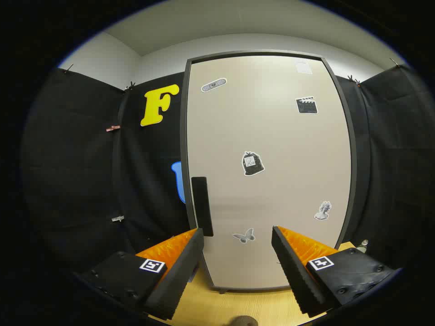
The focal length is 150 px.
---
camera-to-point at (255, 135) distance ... 27.6 cm
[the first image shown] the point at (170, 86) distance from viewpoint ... 79.1 cm
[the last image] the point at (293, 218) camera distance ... 25.5 cm
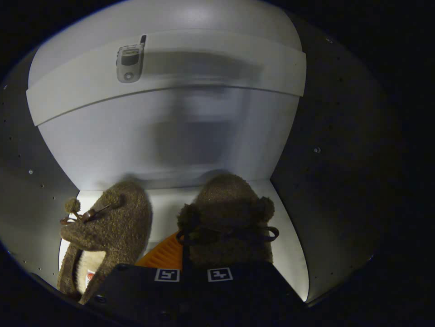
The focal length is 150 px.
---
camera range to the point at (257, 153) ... 19.3 cm
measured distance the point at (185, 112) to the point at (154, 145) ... 5.6 cm
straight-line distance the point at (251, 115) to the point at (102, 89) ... 15.6 cm
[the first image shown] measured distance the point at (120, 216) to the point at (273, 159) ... 102.7 cm
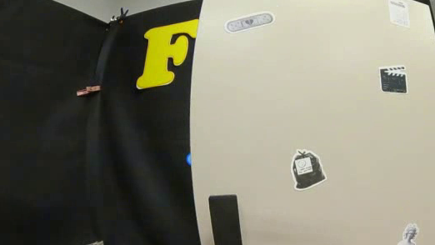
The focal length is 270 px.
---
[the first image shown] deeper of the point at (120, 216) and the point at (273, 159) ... the point at (120, 216)
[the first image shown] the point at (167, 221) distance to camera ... 80.7 cm
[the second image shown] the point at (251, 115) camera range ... 15.0 cm
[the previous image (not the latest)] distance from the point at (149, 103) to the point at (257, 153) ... 14.7 cm
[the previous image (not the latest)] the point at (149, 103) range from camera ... 11.9 cm
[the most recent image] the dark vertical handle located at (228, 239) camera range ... 27.9 cm
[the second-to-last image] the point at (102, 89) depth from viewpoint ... 9.2 cm
